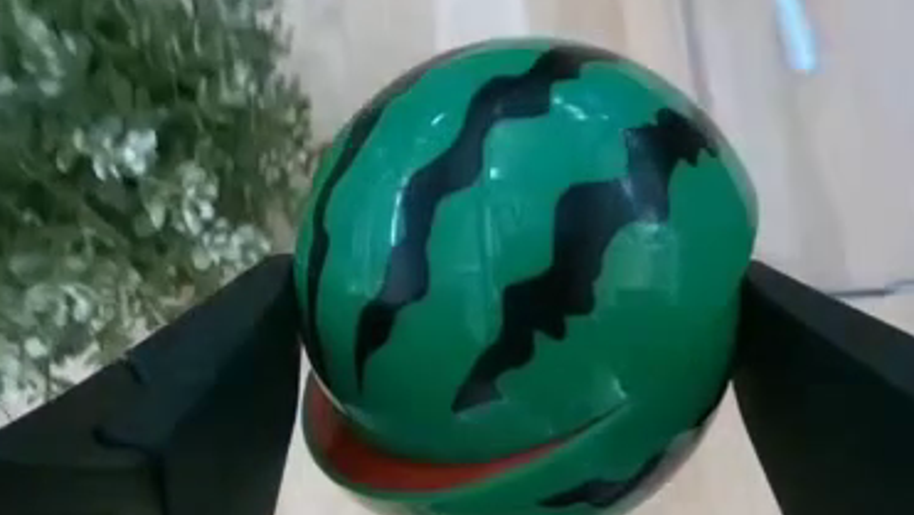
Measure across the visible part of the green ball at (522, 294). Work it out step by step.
Actual size ≈ 5.3 cm
Edge pixels: (297, 254), (734, 332)
Apparent size = √((734 − 297)² + (332 − 254)²) = 444 px
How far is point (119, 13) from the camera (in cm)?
22.4
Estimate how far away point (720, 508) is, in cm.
33.7
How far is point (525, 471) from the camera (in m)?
0.091
